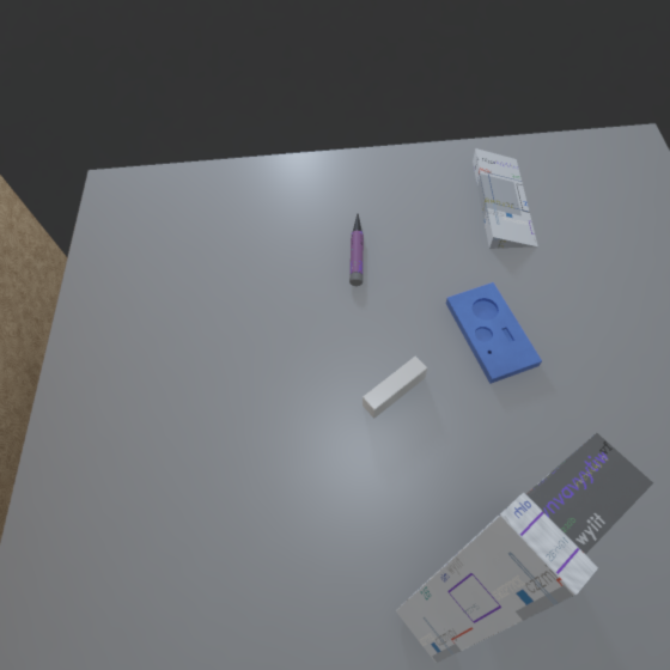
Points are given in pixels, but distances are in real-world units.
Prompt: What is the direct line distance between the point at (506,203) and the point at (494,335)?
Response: 7.7 inches

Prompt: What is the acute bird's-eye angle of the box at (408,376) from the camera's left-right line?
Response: 39°

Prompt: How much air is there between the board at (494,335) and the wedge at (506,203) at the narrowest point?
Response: 2.3 inches

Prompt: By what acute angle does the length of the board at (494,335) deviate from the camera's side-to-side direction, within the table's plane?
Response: 70°

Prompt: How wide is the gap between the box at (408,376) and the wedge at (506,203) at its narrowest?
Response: 7.5 inches

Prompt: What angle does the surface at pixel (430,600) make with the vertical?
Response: 16°

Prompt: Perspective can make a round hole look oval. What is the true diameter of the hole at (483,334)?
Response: 0.8 inches

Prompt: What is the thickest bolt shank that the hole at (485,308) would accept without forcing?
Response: 1.2 inches

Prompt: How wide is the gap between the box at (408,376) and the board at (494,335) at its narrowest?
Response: 2.4 inches

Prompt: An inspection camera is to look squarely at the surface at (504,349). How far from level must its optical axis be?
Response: 90°

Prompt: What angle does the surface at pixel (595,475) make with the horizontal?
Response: 0°

